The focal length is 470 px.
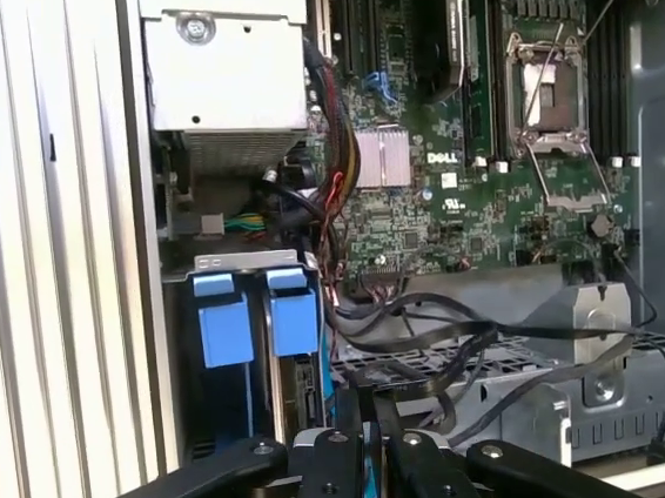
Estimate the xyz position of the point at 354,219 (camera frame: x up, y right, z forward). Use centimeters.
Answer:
(2.2, 1.6, 35.2)

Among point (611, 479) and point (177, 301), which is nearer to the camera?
point (177, 301)

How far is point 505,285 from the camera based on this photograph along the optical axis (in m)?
0.403

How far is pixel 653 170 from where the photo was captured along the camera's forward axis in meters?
0.416

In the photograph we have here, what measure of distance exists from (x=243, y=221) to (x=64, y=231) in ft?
0.482

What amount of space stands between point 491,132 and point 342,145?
136 millimetres

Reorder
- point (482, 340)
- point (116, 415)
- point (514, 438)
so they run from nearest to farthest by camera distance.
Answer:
1. point (514, 438)
2. point (116, 415)
3. point (482, 340)

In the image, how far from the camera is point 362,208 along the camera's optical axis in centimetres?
35.3

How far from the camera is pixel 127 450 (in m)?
0.331

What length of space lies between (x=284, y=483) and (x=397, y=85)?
321 mm

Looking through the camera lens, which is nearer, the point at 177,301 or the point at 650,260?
the point at 177,301

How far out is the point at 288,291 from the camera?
20.9 centimetres

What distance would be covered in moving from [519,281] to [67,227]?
362 mm

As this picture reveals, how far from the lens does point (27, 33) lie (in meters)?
0.311

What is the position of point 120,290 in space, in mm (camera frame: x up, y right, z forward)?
(-30, -153, 331)

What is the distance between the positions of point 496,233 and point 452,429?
17.2 cm

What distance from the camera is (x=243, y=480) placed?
0.301 ft

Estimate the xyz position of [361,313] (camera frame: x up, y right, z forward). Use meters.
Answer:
(-0.048, 0.022, 0.350)

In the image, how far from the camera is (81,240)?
0.323 m

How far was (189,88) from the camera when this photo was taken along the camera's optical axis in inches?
7.21

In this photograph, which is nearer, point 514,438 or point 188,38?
point 188,38

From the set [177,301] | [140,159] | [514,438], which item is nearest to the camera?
[140,159]

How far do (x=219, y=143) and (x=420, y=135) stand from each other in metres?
0.196
